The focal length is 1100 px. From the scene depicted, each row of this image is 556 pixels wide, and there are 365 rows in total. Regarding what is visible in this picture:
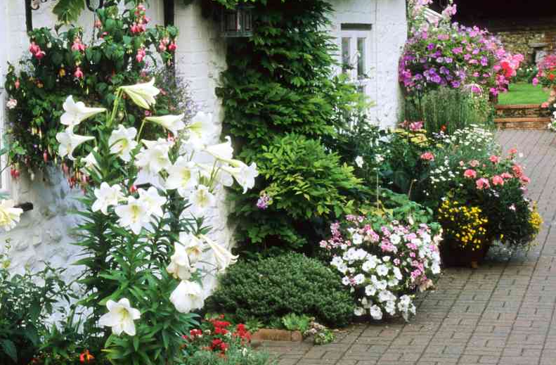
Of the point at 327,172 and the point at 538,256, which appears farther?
the point at 538,256

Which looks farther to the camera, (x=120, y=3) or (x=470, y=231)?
(x=470, y=231)

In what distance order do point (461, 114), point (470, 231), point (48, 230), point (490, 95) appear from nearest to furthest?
1. point (48, 230)
2. point (470, 231)
3. point (461, 114)
4. point (490, 95)

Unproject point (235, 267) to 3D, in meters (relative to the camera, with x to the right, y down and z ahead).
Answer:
(-0.35, 0.70, 8.97)

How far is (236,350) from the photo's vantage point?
5595 mm

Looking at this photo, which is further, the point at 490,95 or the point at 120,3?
the point at 490,95

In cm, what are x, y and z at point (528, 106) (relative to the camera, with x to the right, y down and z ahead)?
(523, -158, 2319)

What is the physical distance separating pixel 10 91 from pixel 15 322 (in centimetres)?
183

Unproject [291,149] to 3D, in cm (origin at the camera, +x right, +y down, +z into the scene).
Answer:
(11, -28, 926)

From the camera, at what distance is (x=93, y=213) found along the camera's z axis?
5.24 metres

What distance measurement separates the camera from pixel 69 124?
17.2ft

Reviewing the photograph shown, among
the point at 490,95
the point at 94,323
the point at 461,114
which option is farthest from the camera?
the point at 490,95

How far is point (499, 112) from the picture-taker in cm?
2306

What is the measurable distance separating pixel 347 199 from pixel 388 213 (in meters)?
0.44

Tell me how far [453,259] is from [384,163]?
121 centimetres

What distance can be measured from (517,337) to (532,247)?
144 inches

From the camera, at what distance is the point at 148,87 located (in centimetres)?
520

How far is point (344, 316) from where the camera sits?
870cm

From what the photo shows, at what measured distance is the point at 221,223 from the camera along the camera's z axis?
928 centimetres

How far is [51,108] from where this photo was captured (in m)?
6.58

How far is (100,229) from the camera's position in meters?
5.25

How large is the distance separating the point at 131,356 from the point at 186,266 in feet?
1.94

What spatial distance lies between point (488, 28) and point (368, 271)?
80.2 ft
